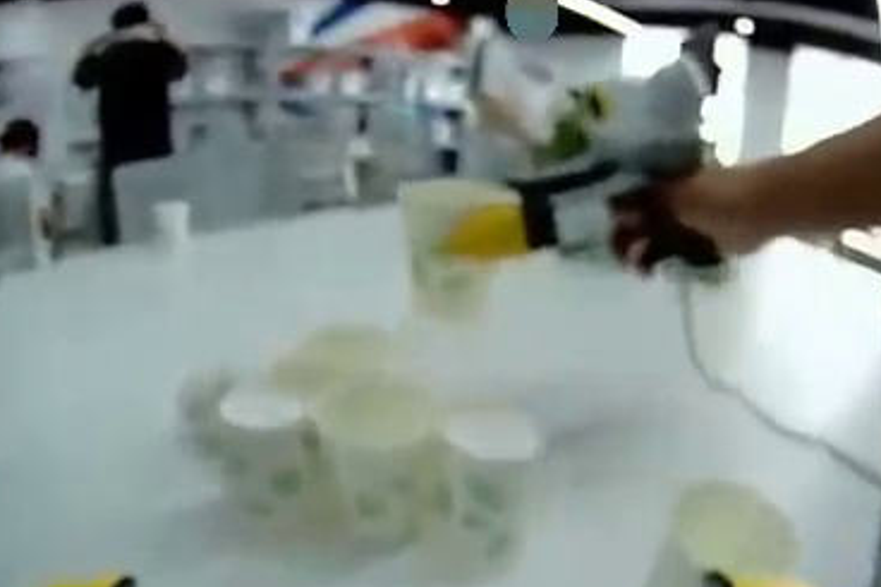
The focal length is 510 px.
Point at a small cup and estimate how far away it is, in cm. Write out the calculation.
Position in the image: (489, 444)
Endpoints: (446, 488), (530, 483)
Span in the image = √((530 - 446)² + (488 - 483)²) = 84 px
Real span ≈ 4.6 cm
Depth = focal length × real span / span in the image = 510 × 4.6 / 84 = 27.9 cm
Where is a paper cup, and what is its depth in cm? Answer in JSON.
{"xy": [379, 420], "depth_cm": 27.8}
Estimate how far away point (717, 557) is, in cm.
18.7
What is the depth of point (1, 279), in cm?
77.1
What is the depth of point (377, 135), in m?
2.744
